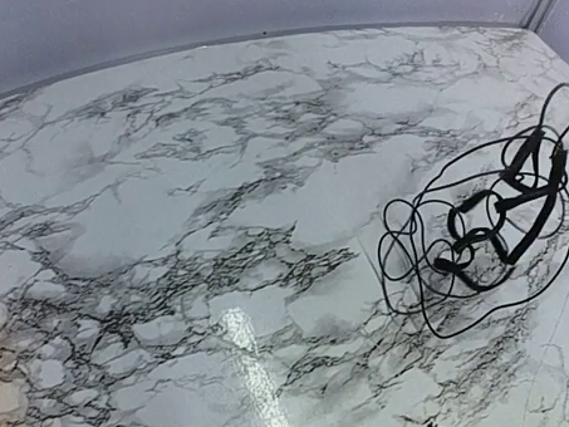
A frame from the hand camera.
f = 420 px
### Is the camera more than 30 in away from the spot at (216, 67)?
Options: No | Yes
No

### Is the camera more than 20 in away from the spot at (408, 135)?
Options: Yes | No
No

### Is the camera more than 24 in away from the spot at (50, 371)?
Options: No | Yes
No

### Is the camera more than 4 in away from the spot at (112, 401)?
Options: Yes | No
Yes

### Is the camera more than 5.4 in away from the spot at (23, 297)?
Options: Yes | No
Yes

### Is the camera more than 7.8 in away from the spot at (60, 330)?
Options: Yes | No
Yes

